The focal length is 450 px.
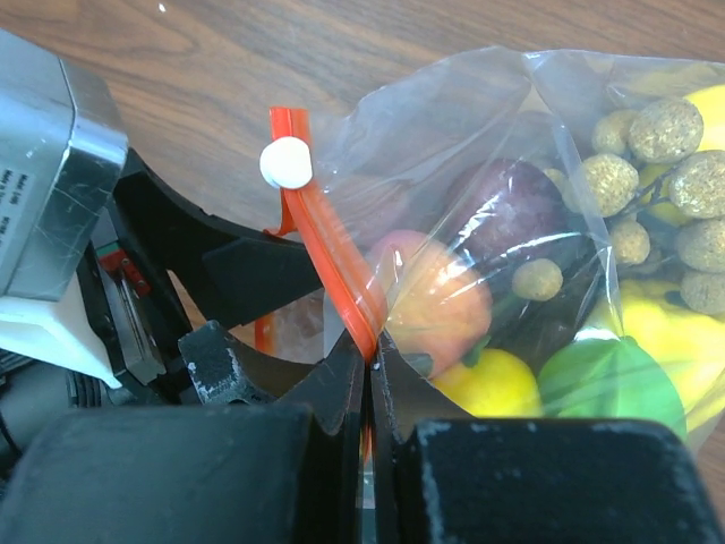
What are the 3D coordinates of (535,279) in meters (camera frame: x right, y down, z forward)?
(0.088, 0.000, 0.238)

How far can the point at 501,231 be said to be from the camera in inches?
9.61

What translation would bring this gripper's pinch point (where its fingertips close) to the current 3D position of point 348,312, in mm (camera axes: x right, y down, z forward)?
(-5, -9, -35)

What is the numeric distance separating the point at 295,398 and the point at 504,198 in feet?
0.64

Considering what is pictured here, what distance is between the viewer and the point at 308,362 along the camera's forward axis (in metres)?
0.31

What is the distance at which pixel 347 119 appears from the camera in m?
0.27

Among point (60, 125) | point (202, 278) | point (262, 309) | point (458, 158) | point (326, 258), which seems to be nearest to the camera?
point (60, 125)

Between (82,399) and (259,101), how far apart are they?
213 mm

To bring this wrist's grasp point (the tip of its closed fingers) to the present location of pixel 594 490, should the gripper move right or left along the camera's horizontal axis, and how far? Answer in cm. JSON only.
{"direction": "right", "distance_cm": 1.7}

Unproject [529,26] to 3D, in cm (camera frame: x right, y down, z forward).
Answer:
(9.0, -14.4, 25.1)

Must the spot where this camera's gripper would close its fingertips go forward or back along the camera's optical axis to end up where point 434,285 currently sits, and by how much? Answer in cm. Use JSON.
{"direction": "forward", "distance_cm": 9.6}

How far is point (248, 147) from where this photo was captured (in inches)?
11.38

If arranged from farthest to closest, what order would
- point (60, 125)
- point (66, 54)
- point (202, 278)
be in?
point (66, 54), point (202, 278), point (60, 125)

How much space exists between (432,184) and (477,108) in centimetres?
5.1

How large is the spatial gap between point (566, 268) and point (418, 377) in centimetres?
17.1

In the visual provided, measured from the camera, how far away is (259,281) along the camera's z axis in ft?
0.69

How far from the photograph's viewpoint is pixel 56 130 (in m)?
0.08

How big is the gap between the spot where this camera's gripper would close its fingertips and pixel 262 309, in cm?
9.1

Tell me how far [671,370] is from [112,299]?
23.7 centimetres

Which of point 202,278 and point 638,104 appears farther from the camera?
point 638,104

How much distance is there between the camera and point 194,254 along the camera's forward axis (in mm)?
186

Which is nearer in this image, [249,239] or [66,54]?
[249,239]

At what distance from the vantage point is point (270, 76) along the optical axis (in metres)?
0.28

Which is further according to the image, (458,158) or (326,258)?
(458,158)

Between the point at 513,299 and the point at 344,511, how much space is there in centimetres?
20.0

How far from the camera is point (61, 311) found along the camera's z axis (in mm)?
107

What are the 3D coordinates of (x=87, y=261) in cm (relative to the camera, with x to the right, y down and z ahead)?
(-8.4, -0.5, 13.1)
